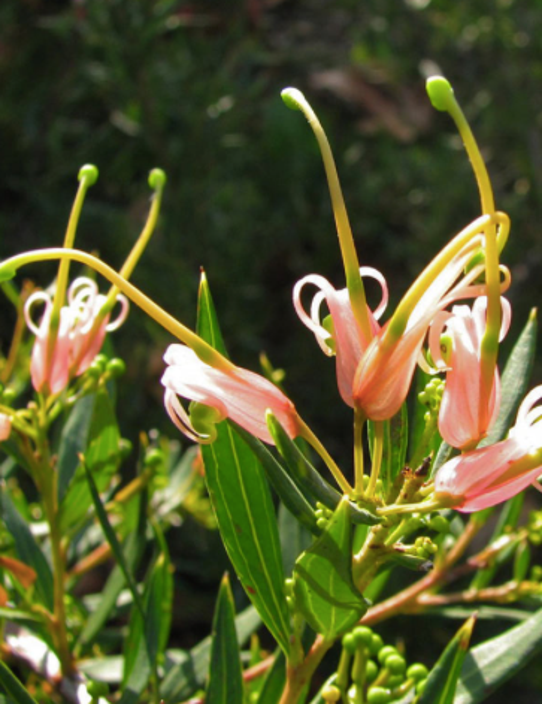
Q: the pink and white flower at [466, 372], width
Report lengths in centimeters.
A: 0.6
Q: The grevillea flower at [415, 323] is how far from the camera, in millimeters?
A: 123
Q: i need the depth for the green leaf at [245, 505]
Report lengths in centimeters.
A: 14.3
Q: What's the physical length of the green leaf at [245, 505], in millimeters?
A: 42
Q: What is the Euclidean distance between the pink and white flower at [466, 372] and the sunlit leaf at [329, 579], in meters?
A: 0.023
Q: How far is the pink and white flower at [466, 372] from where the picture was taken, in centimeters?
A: 12.4
